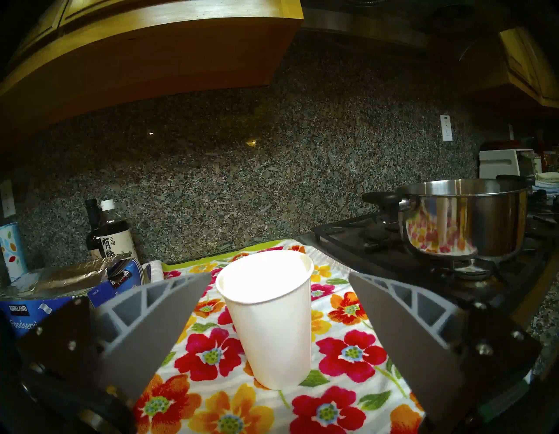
What would a ruler say the cup at (269, 315) is, lengthwise (cm)? Round it. Just the number.
=> 12
How wide must the gripper open to fit around the cup at (269, 315) (cm)? Round it. Just the number.
=> 7
Range to the flowered towel at (350, 351) (cm)? Round it. Just the number.
=> 20
The cup at (269, 315) is how far from the camera (cm)? Round it. Just the number.
=> 15
